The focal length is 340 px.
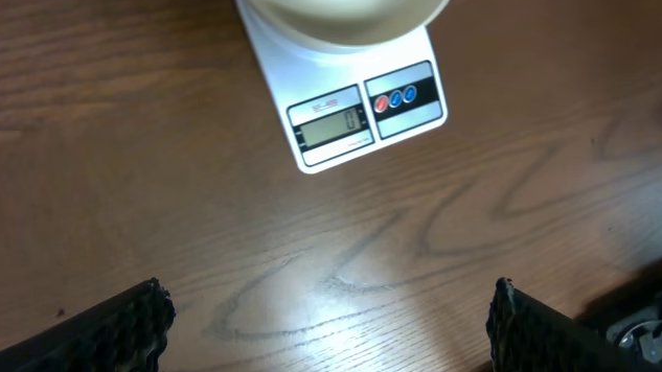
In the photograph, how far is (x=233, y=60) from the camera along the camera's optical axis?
0.295 metres

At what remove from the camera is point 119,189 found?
28.3cm

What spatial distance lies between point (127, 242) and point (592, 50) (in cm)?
50.7

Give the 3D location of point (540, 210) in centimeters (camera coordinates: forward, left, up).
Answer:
(36.6, -22.8, -2.7)

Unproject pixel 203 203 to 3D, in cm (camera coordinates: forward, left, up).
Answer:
(29.8, 11.1, -1.5)

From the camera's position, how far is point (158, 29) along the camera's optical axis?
0.924 ft

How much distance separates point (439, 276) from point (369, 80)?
207 mm

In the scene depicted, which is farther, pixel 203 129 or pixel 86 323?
pixel 203 129

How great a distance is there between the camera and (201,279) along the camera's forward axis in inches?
11.87

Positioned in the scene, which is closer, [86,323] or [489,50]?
[86,323]

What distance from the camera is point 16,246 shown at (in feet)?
0.890

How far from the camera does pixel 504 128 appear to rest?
351 mm

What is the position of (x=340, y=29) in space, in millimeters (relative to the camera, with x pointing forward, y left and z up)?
(267, -7, 123)

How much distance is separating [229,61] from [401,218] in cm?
21.5

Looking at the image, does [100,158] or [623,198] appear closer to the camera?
[100,158]

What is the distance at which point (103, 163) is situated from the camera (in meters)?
0.280

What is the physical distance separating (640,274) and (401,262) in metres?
0.307

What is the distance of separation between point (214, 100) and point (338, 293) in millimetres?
210

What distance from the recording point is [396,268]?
1.107ft

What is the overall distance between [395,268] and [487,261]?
10.4cm

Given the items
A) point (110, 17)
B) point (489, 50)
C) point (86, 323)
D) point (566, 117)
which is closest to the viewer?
point (86, 323)

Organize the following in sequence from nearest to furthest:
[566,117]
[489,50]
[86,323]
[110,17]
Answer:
[86,323], [110,17], [489,50], [566,117]

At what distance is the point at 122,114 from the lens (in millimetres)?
280
